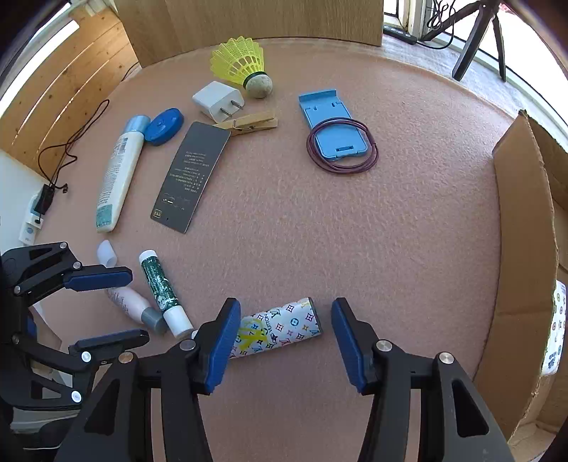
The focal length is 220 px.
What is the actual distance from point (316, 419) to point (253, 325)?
76mm

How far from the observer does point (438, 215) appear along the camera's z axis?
4.84 inches

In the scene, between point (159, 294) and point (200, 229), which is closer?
point (159, 294)

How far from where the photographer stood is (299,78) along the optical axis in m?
0.18

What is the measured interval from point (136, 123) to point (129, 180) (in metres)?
0.08

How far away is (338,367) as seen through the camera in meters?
0.11

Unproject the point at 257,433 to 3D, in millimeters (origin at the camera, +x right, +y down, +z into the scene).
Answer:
(-19, 128, 108)

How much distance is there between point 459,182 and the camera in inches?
4.90

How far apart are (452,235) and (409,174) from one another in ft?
0.17

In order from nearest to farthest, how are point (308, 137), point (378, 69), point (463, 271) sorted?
point (463, 271), point (308, 137), point (378, 69)

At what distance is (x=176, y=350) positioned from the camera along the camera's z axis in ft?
0.23

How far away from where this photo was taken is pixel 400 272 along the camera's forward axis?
0.12m

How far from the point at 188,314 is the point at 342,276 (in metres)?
0.11

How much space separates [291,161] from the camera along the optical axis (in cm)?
15.3

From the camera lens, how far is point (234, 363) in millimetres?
124

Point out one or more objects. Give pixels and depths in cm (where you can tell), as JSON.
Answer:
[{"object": "cardboard box", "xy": [522, 256]}, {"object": "blue phone stand", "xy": [340, 140], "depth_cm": 14.6}, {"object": "monogram-printed lighter", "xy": [280, 329], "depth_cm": 11.5}]

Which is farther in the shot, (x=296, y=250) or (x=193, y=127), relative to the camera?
(x=193, y=127)

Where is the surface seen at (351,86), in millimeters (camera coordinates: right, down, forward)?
(65, -156, 166)
